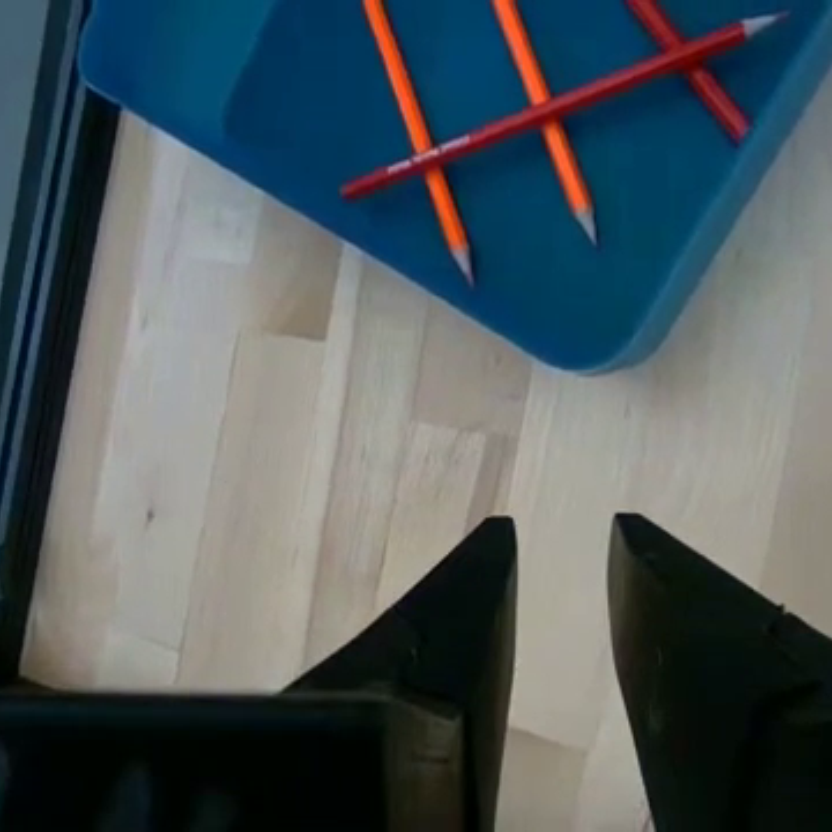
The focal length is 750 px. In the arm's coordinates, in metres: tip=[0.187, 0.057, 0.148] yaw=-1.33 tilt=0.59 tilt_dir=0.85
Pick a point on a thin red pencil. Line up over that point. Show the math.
Thin red pencil: at (673, 61)
Spot straight below the gripper: (690, 531)
Error right in the picture: about 0.002 m
Error up in the picture: about 0.164 m
Picture right, in the arm's axes = (cos(yaw), sin(yaw)) = (cos(-1.33), sin(-1.33)) = (0.238, -0.971)
Picture up, in the arm's axes = (-sin(yaw), cos(yaw)) = (0.971, 0.238)
Move = error right * picture right + error up * picture up = 0.002 * (0.238, -0.971) + 0.164 * (0.971, 0.238) = (0.160, 0.037) m
Target = tip + move = (0.187, 0.057) + (0.160, 0.037) = (0.347, 0.094) m
Distance to move = sqrt(0.160^2 + 0.037^2) = 0.164 m
Lined up before the move (within 0.02 m)? 0.164 >= 0.02, so no
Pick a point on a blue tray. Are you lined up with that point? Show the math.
Blue tray: at (250, 72)
Spot straight below the gripper: (690, 531)
Error right in the picture: about -0.190 m
Error up in the picture: about 0.209 m
Picture right, in the arm's axes = (cos(yaw), sin(yaw)) = (cos(-1.33), sin(-1.33)) = (0.238, -0.971)
Picture up, in the arm's axes = (-sin(yaw), cos(yaw)) = (0.971, 0.238)
Move = error right * picture right + error up * picture up = -0.190 * (0.238, -0.971) + 0.209 * (0.971, 0.238) = (0.158, 0.234) m
Target = tip + move = (0.187, 0.057) + (0.158, 0.234) = (0.345, 0.291) m
Distance to move = sqrt(0.158^2 + 0.234^2) = 0.282 m
Lined up (within 0.02 m)? 0.282 >= 0.02, so no
